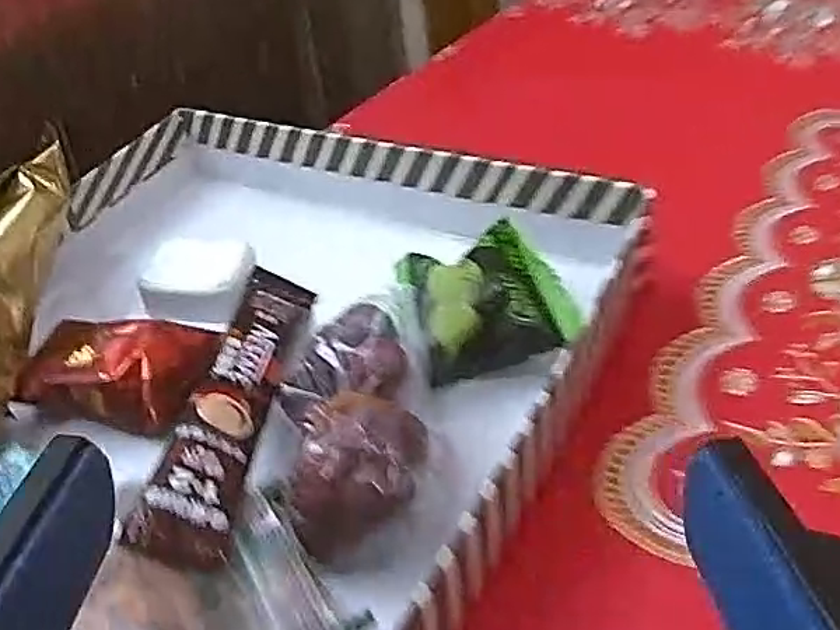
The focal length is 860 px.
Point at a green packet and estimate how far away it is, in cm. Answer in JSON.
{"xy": [489, 311], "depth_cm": 26.2}
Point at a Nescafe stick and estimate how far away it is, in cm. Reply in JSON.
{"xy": [231, 413], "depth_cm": 23.4}
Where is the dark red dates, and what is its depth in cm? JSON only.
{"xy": [356, 443], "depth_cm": 20.9}
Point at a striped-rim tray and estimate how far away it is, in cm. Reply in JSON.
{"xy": [520, 469], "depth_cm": 21.3}
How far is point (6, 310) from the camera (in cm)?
27.1
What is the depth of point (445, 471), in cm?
24.5
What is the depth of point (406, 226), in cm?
34.7
